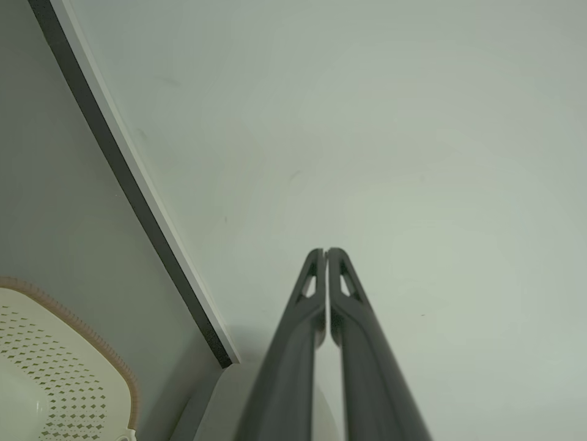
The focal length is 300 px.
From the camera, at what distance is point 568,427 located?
80.0cm

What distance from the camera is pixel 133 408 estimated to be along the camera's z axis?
42.3cm

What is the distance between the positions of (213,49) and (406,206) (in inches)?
17.58

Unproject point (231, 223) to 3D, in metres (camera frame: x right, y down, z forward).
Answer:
(-0.135, 0.008, 0.672)

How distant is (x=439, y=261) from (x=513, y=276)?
0.173 m

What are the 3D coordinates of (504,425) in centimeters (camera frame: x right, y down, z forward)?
(67.3, 65.5, 84.4)

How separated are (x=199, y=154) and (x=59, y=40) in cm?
29.6

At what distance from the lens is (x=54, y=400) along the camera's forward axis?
433 mm

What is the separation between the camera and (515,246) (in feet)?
1.907

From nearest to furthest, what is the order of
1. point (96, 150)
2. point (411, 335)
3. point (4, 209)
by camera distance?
1. point (4, 209)
2. point (96, 150)
3. point (411, 335)

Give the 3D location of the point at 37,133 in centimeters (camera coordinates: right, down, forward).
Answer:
(-42.0, -14.3, 51.5)

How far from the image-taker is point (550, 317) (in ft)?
2.103

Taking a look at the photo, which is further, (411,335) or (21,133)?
(411,335)

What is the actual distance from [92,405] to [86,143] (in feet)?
1.510

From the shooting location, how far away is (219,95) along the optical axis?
548 mm

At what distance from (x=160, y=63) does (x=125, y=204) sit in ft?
0.990

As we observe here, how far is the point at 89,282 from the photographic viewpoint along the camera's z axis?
564 mm

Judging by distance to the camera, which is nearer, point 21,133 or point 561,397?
point 21,133

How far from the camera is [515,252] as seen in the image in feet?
1.923

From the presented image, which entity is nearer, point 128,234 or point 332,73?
point 332,73

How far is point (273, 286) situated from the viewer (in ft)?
2.417

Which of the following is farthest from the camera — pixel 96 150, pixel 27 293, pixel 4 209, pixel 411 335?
pixel 411 335

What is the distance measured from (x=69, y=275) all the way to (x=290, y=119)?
1.540 ft
